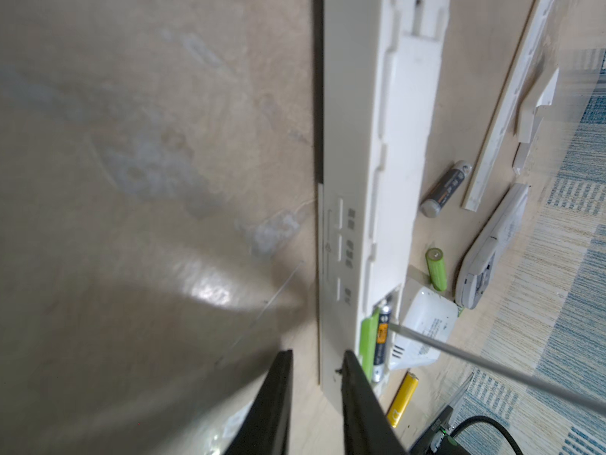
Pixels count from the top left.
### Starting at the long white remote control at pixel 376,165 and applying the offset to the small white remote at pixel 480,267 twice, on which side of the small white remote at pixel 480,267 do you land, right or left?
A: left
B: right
B

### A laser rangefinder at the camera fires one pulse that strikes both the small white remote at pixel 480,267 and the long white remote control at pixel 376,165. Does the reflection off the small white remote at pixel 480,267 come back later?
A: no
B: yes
B

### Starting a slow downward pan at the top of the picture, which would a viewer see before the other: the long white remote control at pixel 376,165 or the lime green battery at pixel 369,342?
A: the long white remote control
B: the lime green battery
A

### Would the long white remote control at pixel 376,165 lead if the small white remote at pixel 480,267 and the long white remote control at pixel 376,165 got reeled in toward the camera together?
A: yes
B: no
A

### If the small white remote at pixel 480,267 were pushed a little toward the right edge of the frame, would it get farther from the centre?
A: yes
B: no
A

